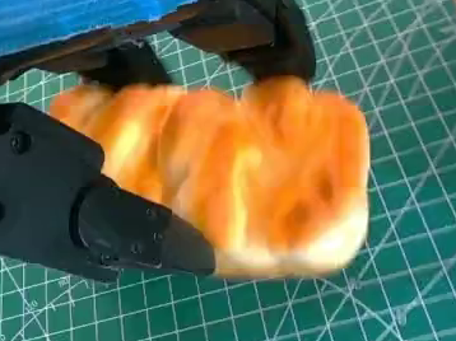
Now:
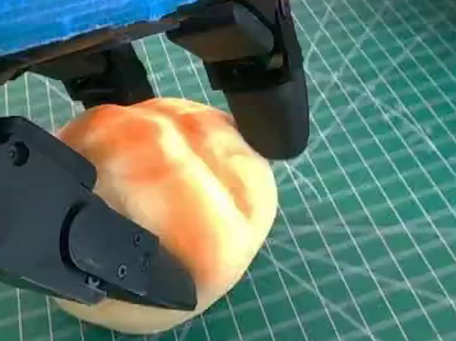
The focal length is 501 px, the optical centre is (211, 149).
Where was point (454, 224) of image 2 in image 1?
out of view
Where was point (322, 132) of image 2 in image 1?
out of view
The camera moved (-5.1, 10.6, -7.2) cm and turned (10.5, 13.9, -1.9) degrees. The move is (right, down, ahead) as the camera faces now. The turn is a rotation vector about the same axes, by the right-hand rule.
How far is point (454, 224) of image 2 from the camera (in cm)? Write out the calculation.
In image 1: out of view, so can't triangulate
Estimated depth ≈ 17.6 cm
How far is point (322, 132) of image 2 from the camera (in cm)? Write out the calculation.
In image 1: out of view, so can't triangulate
Estimated depth ≈ 20.5 cm
